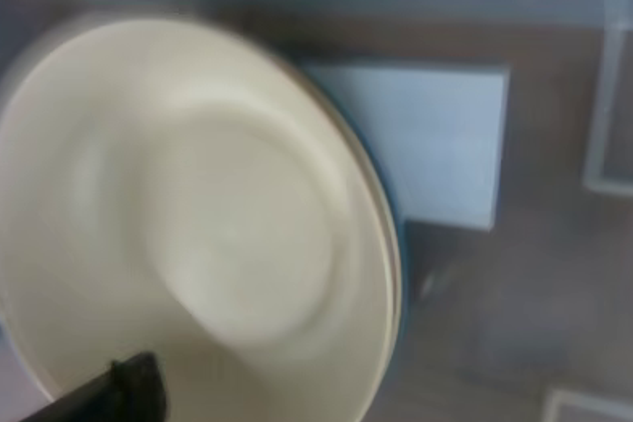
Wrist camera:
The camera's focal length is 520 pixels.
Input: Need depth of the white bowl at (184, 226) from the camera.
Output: around 27.5 cm
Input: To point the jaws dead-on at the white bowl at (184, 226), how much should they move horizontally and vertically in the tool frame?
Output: left: 11.1 cm, down: 6.1 cm
